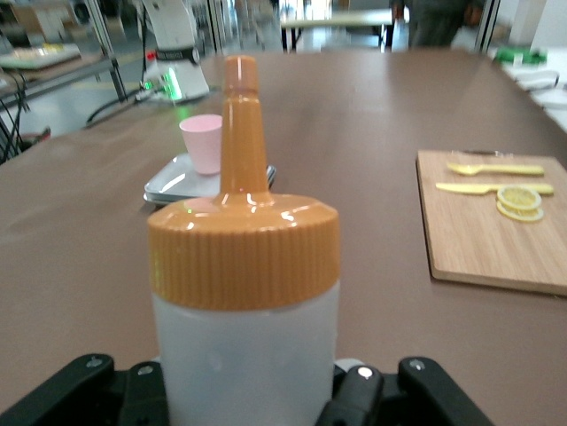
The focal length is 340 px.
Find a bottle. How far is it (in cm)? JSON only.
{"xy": [244, 259], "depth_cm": 7.9}
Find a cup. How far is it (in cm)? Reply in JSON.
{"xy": [201, 130], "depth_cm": 53.6}
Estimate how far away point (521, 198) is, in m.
0.51
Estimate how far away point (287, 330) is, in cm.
8.6
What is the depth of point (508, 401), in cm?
30.2
